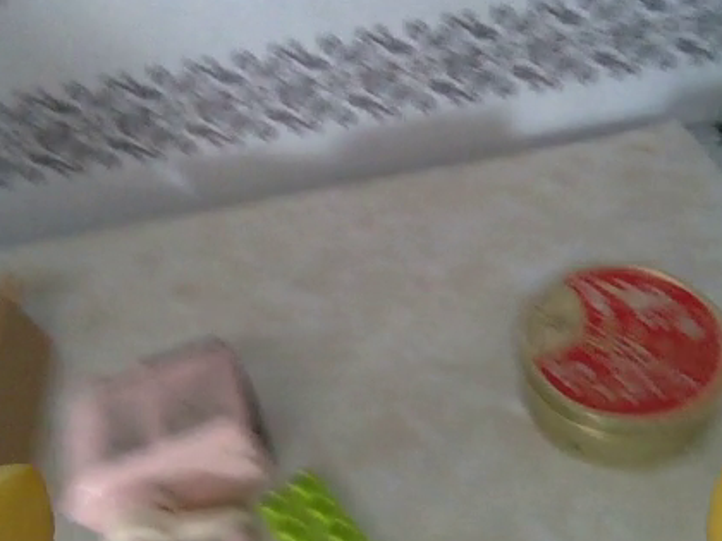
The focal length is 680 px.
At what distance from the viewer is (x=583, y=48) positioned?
472 millimetres

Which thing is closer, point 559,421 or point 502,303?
point 559,421

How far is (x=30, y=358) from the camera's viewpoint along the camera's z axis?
0.400m

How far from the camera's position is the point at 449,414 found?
0.350 meters

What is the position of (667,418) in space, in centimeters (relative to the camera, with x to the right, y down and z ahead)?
(13.0, 6.3, 28.6)

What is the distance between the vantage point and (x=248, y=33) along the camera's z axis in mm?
447

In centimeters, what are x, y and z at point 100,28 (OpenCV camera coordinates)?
(-17.0, -15.8, 43.7)

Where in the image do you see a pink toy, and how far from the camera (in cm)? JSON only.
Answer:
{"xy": [162, 452], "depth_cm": 29.6}

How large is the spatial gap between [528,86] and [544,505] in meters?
0.305

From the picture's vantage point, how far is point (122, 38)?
0.442 m

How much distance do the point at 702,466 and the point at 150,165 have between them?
16.11 inches

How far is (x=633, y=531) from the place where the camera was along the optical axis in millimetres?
293

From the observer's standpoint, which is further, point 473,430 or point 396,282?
point 396,282

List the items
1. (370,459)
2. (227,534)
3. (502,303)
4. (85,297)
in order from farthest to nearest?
1. (85,297)
2. (502,303)
3. (370,459)
4. (227,534)

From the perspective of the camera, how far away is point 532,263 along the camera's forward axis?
1.367 ft

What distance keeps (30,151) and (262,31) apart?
0.196 m

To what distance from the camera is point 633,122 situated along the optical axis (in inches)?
20.26

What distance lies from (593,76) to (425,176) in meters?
0.144

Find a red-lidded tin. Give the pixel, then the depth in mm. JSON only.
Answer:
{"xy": [626, 361], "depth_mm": 307}
